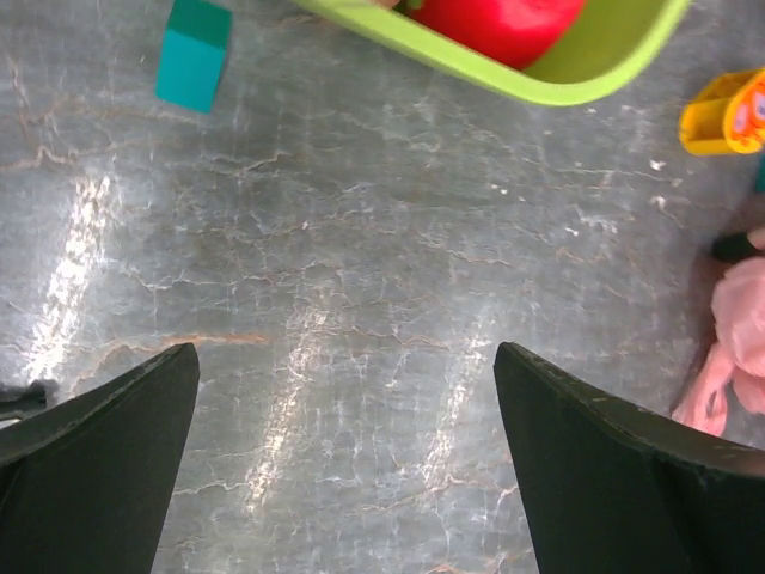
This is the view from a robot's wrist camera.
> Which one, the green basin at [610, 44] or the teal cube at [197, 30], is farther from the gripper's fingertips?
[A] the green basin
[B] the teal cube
[A] the green basin
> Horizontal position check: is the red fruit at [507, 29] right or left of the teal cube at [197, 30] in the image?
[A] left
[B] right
[B] right
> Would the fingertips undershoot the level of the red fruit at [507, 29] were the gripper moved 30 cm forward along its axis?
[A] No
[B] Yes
[A] No
